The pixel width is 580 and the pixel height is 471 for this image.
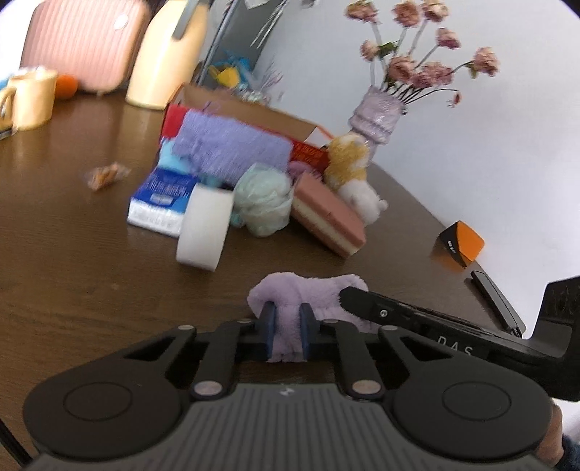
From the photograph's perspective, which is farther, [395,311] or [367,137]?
[367,137]

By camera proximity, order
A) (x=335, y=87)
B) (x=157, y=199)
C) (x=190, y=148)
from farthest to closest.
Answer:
(x=335, y=87) > (x=190, y=148) > (x=157, y=199)

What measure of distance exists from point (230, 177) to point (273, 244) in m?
0.09

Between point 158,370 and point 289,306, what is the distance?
0.318 ft

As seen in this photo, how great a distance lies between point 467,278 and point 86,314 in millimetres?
594

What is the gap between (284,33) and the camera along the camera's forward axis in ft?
6.65

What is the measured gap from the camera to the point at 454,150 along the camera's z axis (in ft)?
2.23

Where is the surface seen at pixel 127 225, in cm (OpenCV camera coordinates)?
(-13.8, -1.5, 20.4)

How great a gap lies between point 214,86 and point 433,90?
2554 millimetres

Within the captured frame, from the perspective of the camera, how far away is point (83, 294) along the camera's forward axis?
0.453 feet

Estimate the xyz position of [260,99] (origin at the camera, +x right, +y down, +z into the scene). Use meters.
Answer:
(-0.221, -1.144, 1.949)

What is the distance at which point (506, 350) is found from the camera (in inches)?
3.52

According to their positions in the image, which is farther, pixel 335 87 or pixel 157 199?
pixel 335 87

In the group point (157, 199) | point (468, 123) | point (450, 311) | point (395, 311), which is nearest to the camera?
point (395, 311)

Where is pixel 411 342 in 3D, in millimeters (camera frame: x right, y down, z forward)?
(42, 34, 83)

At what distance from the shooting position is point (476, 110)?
0.60m

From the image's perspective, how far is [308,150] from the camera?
39.2 centimetres

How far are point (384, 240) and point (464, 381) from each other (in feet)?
1.22

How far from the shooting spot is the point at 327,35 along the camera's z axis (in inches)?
54.88

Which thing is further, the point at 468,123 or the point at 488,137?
the point at 468,123

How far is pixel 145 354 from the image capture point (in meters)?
0.07

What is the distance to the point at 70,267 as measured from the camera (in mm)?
146

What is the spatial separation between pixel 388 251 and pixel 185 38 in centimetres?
54.1
